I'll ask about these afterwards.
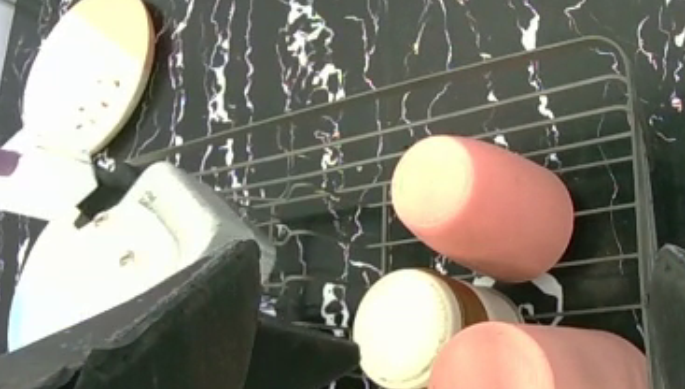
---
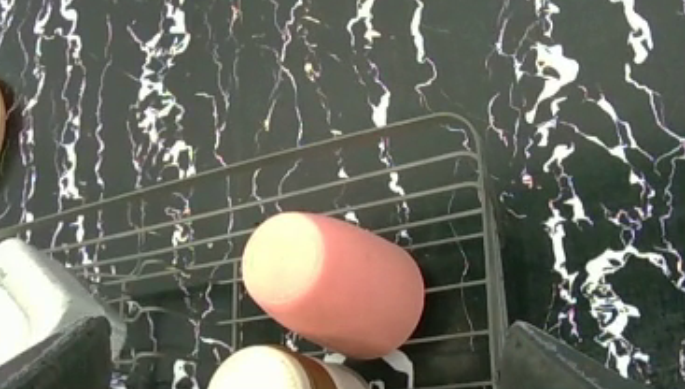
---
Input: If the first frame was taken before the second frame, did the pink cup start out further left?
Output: no
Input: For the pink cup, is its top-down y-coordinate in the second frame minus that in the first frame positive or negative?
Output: positive
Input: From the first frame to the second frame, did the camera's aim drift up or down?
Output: up
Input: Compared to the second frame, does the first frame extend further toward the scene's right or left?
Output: left
